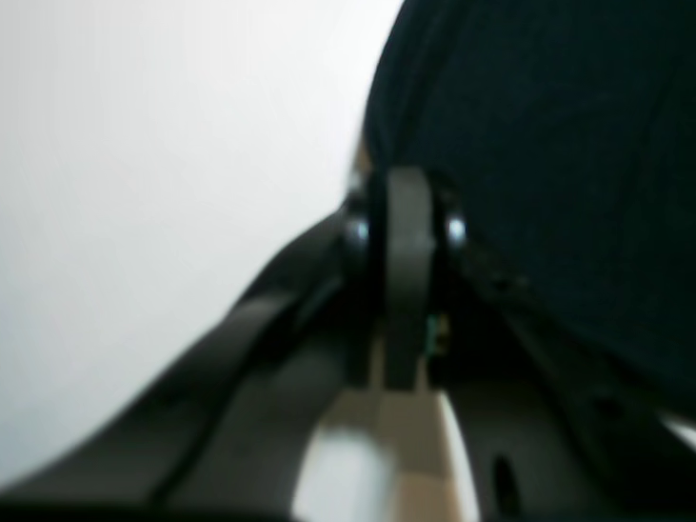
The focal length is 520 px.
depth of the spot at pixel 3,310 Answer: 11.5 centimeters
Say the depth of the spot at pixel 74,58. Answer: 12.1 centimeters
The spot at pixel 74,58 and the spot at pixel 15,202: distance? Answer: 3.5 centimeters
